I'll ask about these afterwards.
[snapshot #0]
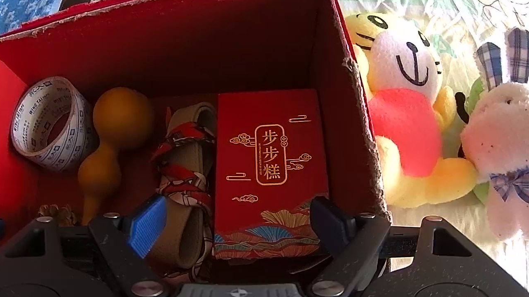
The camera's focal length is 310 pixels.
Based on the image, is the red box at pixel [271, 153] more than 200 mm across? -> nope
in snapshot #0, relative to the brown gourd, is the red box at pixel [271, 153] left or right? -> right
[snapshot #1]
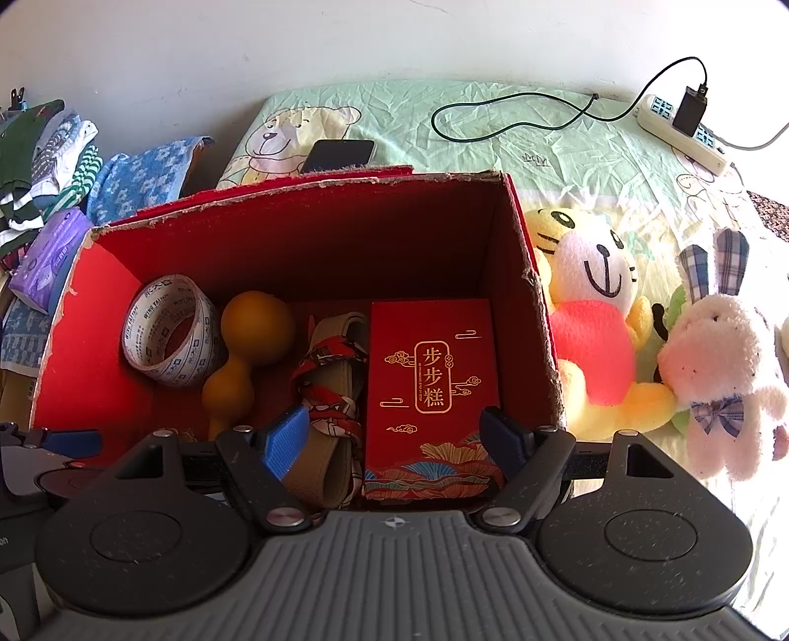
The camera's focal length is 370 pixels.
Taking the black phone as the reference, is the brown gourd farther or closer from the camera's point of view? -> closer
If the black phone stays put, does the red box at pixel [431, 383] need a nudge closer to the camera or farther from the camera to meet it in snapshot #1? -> farther
